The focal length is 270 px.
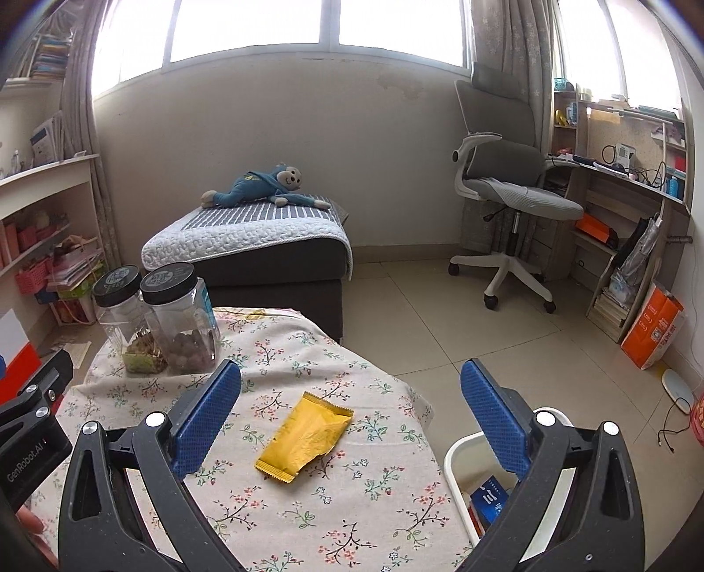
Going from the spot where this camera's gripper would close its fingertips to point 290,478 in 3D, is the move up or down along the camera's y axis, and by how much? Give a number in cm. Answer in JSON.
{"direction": "down", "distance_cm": 16.2}

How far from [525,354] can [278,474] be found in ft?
2.839

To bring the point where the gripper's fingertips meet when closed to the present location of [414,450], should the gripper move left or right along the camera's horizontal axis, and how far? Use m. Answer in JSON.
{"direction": "right", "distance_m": 0.074}

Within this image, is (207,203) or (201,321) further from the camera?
(207,203)

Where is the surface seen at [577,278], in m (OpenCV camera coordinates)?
(1.412, -0.058, 1.270)

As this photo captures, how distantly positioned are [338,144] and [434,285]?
0.764 m

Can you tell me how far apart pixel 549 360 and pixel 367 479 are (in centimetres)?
83.5

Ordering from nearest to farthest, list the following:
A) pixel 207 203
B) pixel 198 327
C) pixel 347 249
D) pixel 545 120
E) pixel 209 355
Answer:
pixel 198 327, pixel 209 355, pixel 347 249, pixel 207 203, pixel 545 120

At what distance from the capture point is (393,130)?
1.098m

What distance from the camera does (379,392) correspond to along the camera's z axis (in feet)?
1.184

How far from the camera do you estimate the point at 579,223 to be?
1.090m

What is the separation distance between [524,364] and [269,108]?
1386 millimetres

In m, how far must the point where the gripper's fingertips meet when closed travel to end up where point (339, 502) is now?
0.210

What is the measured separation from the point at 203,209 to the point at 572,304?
1698 mm

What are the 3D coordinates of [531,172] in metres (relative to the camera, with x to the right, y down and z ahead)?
(0.900, -0.577, 1.059)

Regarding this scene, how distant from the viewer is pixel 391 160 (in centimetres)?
116.9

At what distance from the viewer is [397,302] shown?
41.75 inches

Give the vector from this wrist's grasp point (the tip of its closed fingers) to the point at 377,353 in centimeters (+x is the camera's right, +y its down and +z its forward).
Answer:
(7.5, 16.5, 67.9)

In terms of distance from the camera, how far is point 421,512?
204mm

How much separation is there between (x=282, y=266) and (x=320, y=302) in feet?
0.475

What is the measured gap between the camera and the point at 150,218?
3.327 feet

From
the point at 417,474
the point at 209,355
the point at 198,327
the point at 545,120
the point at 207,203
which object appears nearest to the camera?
the point at 417,474

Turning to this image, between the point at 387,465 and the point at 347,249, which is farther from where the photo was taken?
the point at 347,249

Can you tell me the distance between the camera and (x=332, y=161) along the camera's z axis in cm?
111.9

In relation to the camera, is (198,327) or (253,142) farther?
(253,142)

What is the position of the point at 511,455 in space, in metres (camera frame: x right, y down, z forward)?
(0.050, 0.053, 0.063)

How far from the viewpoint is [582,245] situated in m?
1.128
